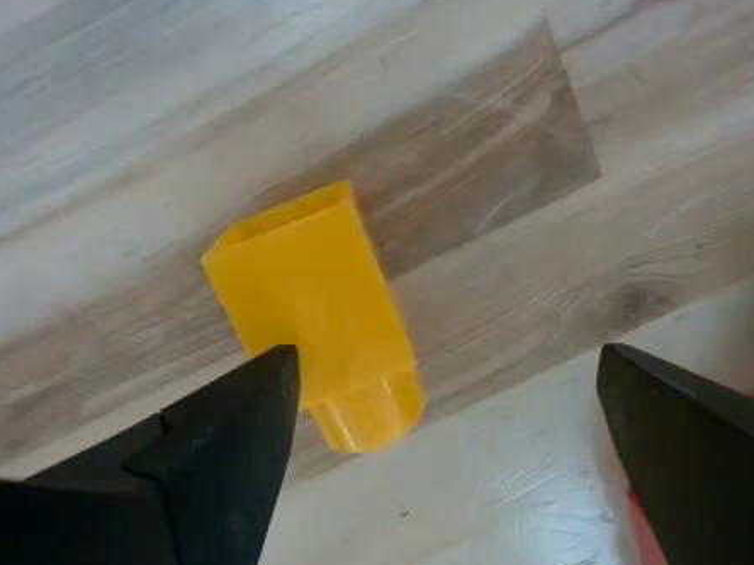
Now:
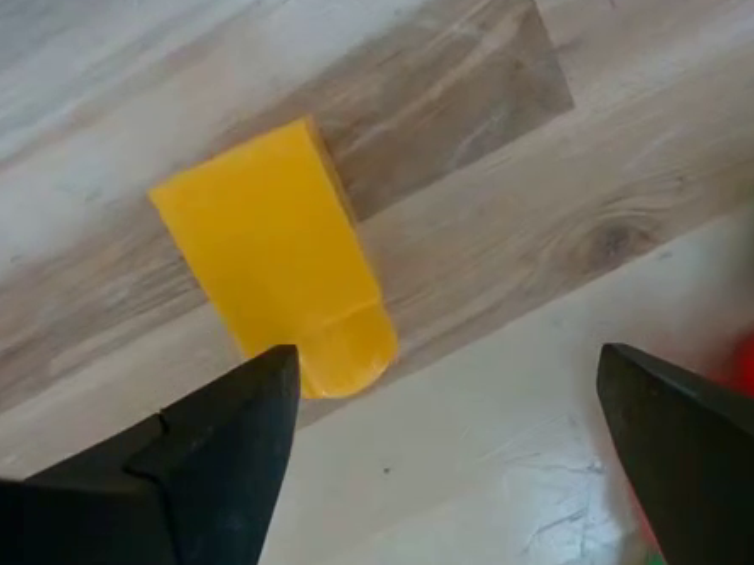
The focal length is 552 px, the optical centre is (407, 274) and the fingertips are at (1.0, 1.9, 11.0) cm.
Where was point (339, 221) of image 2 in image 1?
[375, 278]
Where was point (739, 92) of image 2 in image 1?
out of view
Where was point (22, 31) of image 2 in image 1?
[79, 92]
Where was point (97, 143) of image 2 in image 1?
[142, 200]
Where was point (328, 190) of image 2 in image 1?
[366, 249]
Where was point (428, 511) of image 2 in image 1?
[442, 555]
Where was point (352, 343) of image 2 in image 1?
[386, 404]
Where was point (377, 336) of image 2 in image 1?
[407, 394]
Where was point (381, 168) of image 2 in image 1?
[413, 230]
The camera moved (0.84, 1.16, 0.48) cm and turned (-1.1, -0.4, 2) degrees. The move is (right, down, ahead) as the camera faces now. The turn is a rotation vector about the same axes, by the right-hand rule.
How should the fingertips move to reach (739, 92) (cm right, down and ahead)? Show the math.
In image 1: out of view, so can't triangulate
Estimated depth ≈ 13.4 cm
Right of the camera ≈ 8.2 cm
Down from the camera ≈ -4.5 cm
From the fingertips = (right, down, depth) - fingertips = (8.2, -4.5, 13.4) - (1.0, 1.9, 11.0) = (7.2, -6.4, 2.4) cm
Between the fingers? no
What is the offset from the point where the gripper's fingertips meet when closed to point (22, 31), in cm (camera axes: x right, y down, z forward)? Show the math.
In image 1: (79, 92)
Lens distortion: small
With the camera's turn undone = (79, 92) rotated by (1.1, 0.4, -2) degrees = (76, 93)
Parallax in y = 93 - 31 = 62 px
Pixels from centre = 93 - 274 = -181 px
Depth = (focal length * move down - pixels from centre * move ahead) / parallax = (552 * 1.16 - (-181) * 0.48) / 62 = (640.32 - (-86.88)) / 62 = 727.2 / 62 = 11.7 cm
Right of the camera = (x - centre x) * depth / focal length = (22 - 407) * 11.7 / 552 = -8.2 cm
Down from the camera = (y - centre y) * depth / focal length = (31 - 274) * 11.7 / 552 = -5.2 cm
From the fingertips = (right, down, depth) - fingertips = (-8.2, -5.2, 11.7) - (1.0, 1.9, 11.0) = (-9.2, -7.1, 0.7) cm
Between the fingers? no
